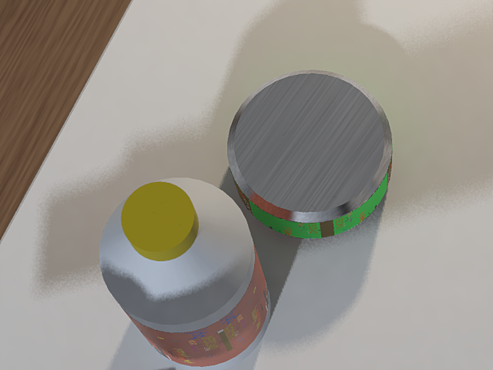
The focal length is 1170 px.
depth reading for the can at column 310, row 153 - 0.594 meters
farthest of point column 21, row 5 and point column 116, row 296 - Point column 21, row 5
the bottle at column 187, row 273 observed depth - 0.487 meters
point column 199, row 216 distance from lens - 0.489 meters
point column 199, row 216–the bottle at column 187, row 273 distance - 0.024 meters
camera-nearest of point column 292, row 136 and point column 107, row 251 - Point column 107, row 251
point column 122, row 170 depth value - 0.640 meters
